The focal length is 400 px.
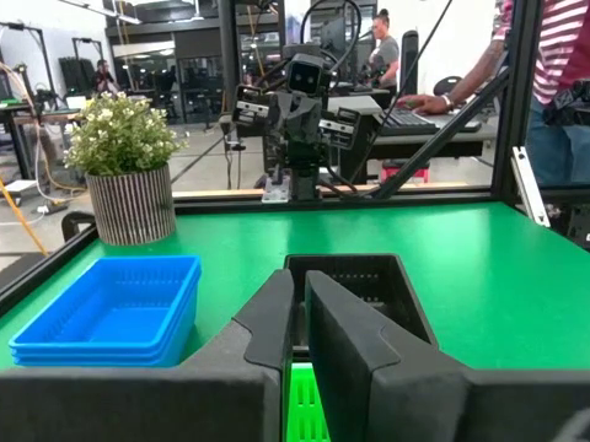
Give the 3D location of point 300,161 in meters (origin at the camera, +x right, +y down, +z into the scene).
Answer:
(0.009, -0.111, 0.748)

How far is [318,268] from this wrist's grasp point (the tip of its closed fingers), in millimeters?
311

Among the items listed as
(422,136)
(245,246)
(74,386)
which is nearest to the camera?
(74,386)

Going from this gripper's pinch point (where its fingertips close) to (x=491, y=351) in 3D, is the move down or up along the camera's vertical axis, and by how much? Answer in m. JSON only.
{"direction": "down", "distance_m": 0.094}

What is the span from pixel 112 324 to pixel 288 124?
13.27 inches

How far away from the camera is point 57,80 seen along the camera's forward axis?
3743mm

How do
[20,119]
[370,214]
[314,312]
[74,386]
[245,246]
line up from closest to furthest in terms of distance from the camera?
[74,386] → [314,312] → [245,246] → [370,214] → [20,119]

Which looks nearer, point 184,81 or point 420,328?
point 420,328

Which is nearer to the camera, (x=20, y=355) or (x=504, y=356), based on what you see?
(x=20, y=355)

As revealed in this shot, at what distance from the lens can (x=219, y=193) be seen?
0.842 m

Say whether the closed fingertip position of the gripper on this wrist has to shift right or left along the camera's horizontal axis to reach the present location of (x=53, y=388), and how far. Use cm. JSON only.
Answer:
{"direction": "left", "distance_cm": 2.2}

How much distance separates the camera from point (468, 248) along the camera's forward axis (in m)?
0.566

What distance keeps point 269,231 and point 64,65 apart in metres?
3.947

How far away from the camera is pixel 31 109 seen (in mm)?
3222

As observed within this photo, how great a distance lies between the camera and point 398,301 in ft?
1.188

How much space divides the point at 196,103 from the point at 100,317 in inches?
160.29

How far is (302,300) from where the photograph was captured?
0.424m

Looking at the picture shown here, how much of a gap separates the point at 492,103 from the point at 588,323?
1.827ft

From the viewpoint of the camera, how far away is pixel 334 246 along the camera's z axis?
0.592 metres

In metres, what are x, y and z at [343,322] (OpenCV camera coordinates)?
(0.009, 0.019, 0.076)

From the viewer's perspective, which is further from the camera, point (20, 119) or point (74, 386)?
point (20, 119)

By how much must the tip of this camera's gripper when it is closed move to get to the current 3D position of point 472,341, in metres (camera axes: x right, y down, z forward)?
(0.159, 0.090, 0.263)

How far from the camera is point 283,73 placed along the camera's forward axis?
641mm

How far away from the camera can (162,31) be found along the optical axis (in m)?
3.984

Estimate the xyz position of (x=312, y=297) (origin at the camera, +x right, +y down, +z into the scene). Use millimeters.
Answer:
(4, 18, 96)

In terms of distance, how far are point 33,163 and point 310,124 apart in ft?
12.193

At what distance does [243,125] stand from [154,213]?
20.2cm
